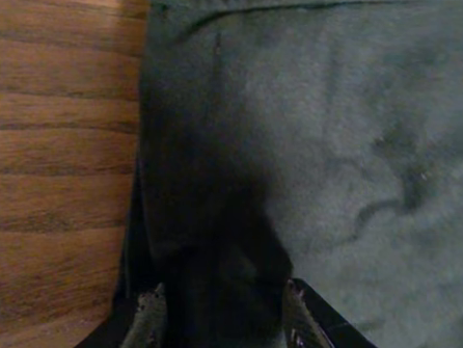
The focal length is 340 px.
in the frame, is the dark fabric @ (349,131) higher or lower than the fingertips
higher
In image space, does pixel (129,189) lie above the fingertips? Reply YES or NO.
YES
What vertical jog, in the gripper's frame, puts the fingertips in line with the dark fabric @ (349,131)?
up: 3.5 cm
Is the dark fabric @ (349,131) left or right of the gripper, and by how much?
right: 4.4 cm
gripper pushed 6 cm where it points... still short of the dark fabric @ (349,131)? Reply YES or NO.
NO
